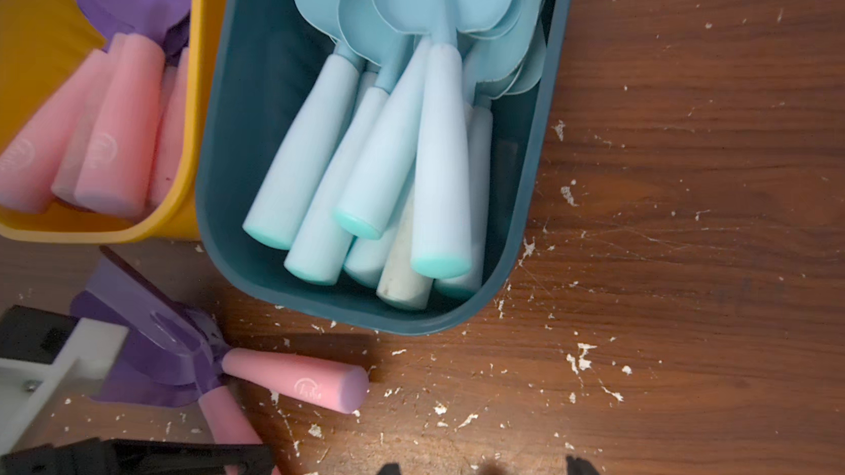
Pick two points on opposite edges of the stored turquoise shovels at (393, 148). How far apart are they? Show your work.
True size ≈ 8.3 cm
Opposite edges: (354, 234), (424, 82)
Apparent size = sqrt((424 - 354)^2 + (234 - 82)^2) = 167 px
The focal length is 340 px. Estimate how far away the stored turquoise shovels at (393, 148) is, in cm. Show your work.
Depth = focal length * true size / apparent size = 340 * 8.3 / 167 = 16.9 cm
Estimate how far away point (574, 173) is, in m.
0.22
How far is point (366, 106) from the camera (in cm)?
18.9
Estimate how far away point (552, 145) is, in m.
0.22
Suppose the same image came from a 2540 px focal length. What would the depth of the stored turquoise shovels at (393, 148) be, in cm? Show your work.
Depth = focal length * true size / apparent size = 2540 * 8.3 / 167 = 126.2 cm
